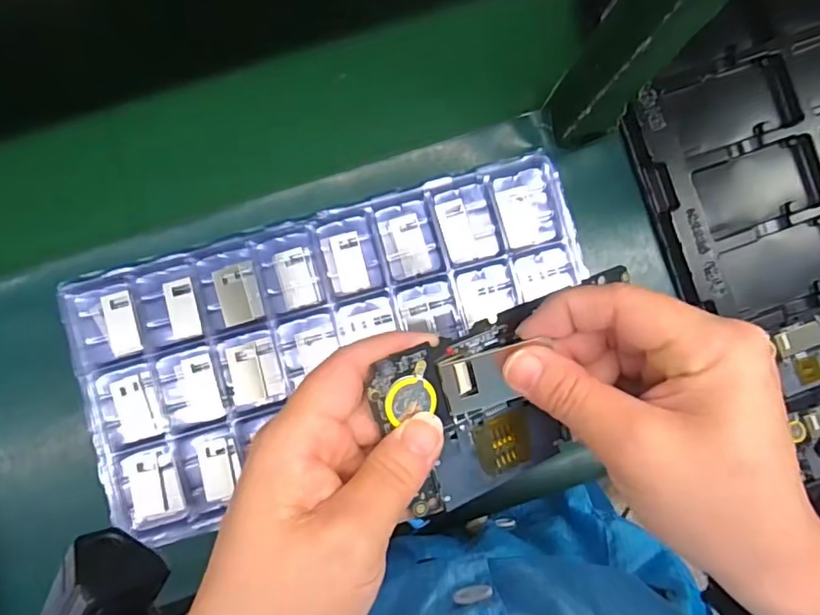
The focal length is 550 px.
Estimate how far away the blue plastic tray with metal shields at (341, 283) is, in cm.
42.0
